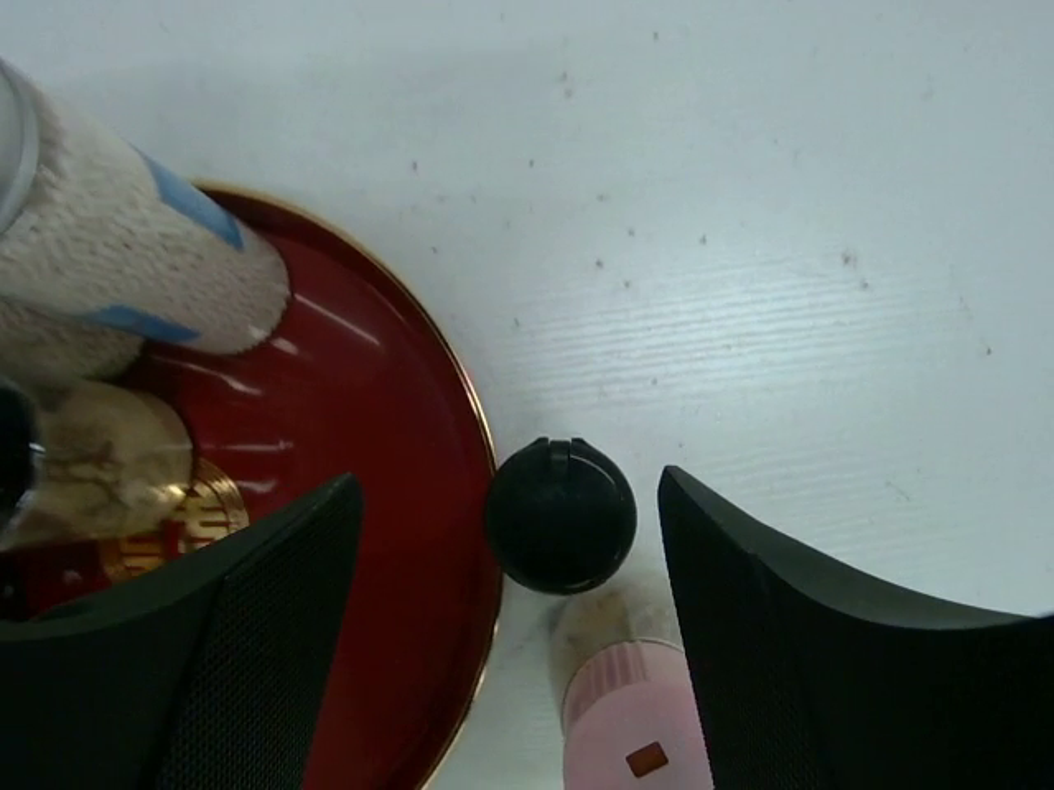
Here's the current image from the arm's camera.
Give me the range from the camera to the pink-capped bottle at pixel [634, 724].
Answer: Approximately 0.163 meters
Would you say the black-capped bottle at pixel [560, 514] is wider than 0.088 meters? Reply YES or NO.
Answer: NO
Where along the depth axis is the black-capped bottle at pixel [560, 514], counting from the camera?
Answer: Approximately 0.169 meters
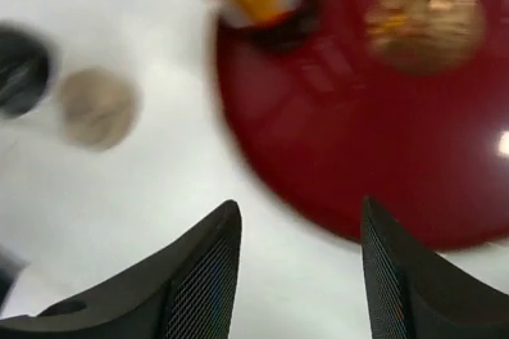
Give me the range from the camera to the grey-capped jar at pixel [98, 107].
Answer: Approximately 0.382 meters
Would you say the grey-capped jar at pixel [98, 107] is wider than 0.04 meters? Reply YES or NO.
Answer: YES
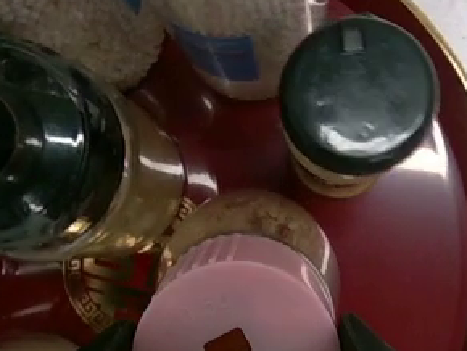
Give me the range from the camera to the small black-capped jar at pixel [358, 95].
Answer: Approximately 0.160 meters
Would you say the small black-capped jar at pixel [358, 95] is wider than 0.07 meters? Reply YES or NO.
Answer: NO
